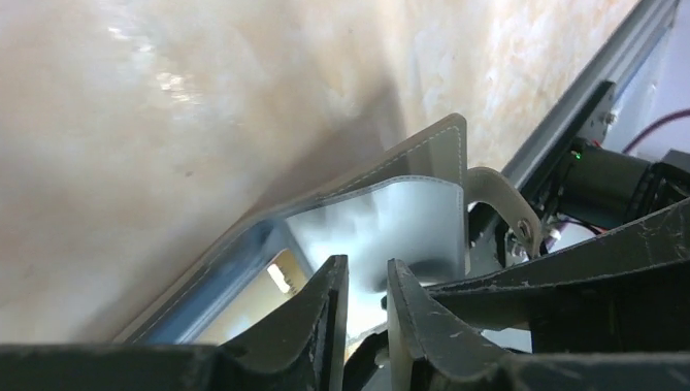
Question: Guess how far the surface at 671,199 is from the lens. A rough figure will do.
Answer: 12 inches.

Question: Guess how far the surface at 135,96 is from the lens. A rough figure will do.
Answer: 4 inches.

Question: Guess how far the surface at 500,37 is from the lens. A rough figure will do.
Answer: 9 inches.

